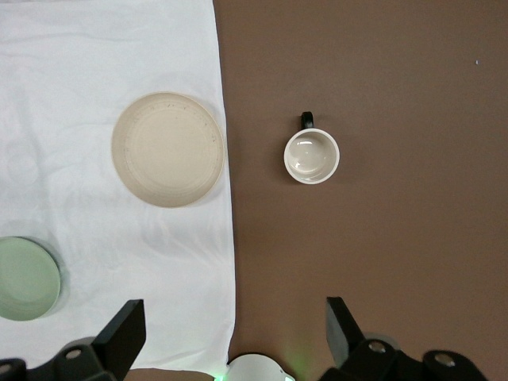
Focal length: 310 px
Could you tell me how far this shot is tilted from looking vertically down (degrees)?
around 10°
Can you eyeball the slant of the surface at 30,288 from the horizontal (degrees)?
around 1°
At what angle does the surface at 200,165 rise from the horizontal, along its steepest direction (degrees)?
around 2°
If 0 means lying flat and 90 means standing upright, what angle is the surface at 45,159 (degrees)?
around 2°
